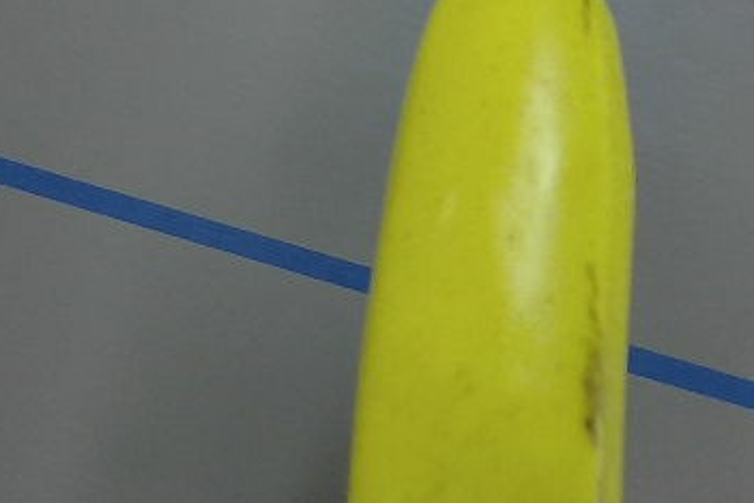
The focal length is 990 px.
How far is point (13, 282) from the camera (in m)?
0.413
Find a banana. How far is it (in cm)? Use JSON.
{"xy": [484, 476], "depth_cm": 12.6}
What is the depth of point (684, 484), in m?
0.364
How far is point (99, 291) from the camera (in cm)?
40.8
